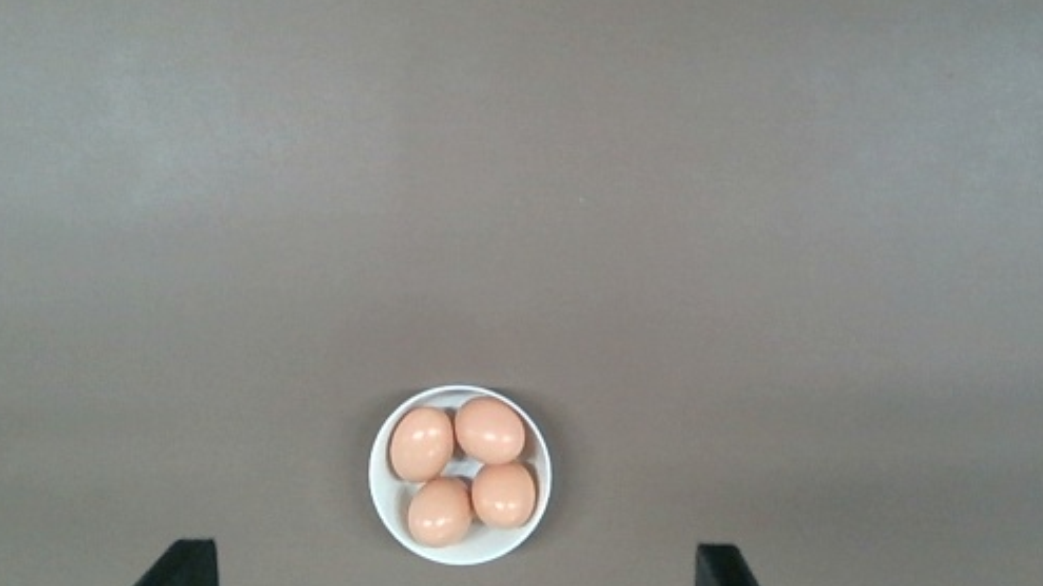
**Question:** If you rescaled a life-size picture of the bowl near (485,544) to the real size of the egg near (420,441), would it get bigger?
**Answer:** no

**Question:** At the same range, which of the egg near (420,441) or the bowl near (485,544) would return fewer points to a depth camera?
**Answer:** the egg

